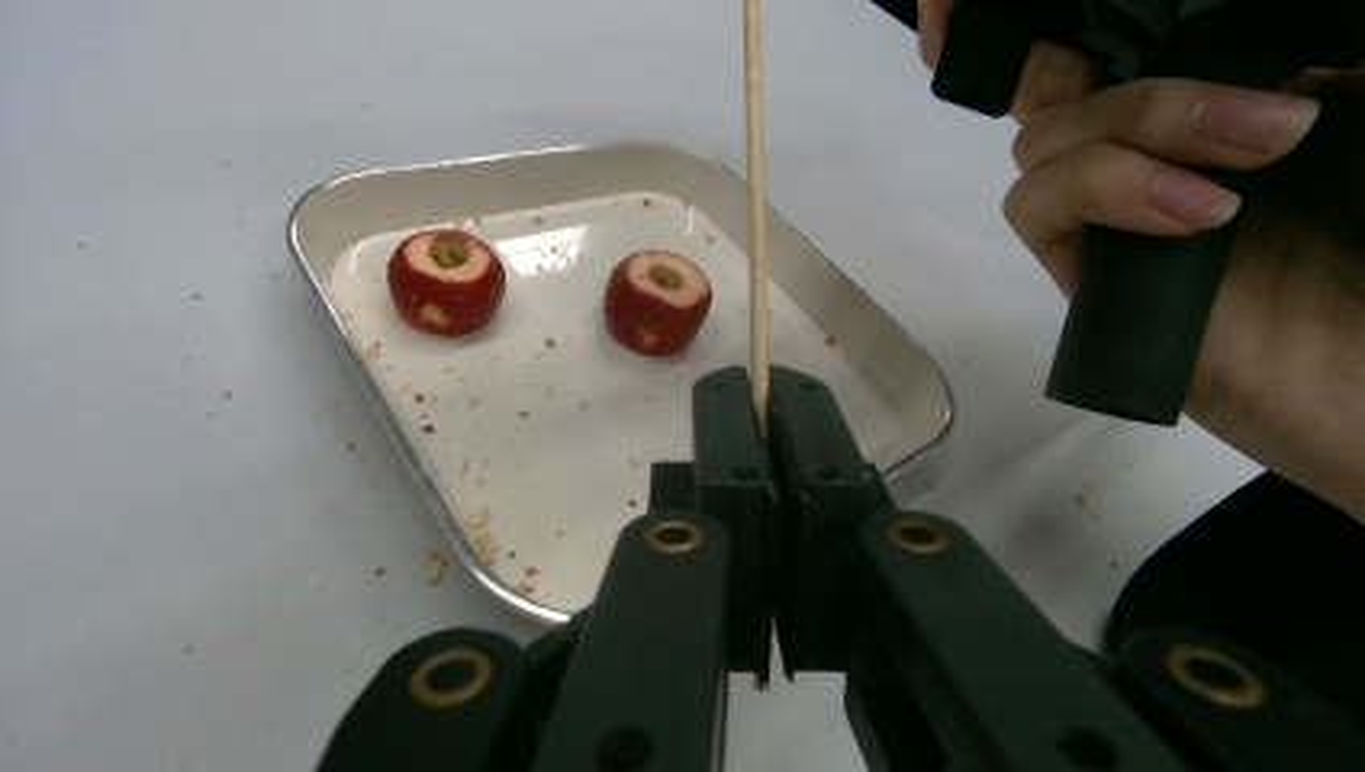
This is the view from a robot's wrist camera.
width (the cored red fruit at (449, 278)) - 0.028 m
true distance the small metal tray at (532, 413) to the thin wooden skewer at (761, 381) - 0.096 m
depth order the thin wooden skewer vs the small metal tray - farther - the small metal tray
